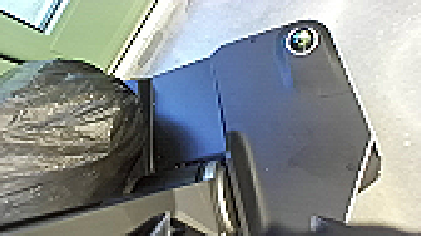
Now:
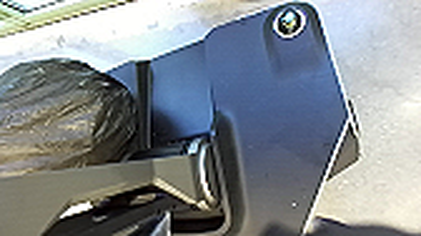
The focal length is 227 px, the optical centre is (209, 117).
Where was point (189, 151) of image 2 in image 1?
[205, 176]
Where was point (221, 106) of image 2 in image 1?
[232, 127]
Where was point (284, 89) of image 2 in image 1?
[300, 107]
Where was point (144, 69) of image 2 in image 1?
[146, 86]
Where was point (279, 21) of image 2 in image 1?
[291, 39]
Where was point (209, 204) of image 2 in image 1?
[228, 235]
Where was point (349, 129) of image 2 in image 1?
[373, 149]
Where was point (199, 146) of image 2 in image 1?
[215, 170]
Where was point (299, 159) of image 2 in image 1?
[322, 181]
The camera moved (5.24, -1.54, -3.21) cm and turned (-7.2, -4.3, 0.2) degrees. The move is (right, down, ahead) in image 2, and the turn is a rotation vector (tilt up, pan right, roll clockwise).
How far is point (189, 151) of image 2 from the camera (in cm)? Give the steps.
In image 1: (205, 176)
Lens distortion: small
Corrected for the turn = (205, 176) rotated by (7.2, 4.3, -0.2) degrees = (222, 146)
Parallax in x = 222 − 189 = 33 px
Pixels from centre = 222 − 209 = 13 px
Depth = (focal length × move right − pixels from centre × move ahead) ÷ parallax = (227 × 5.24 − 13 × (-3.21)) ÷ 33 = (1189.48 − (-41.73)) ÷ 33 = 1231.21 ÷ 33 = 37.3 cm
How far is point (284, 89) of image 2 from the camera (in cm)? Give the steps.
In image 1: (300, 107)
Lens distortion: small
Corrected for the turn = (300, 107) rotated by (7.2, 4.3, -0.2) degrees = (322, 77)
Parallax in x = 322 − 284 = 38 px
Pixels from centre = 322 − 209 = 113 px
Depth = (focal length × move right − pixels from centre × move ahead) ÷ parallax = (227 × 5.24 − 113 × (-3.21)) ÷ 38 = (1189.48 − (-362.73)) ÷ 38 = 1552.21 ÷ 38 = 40.8 cm
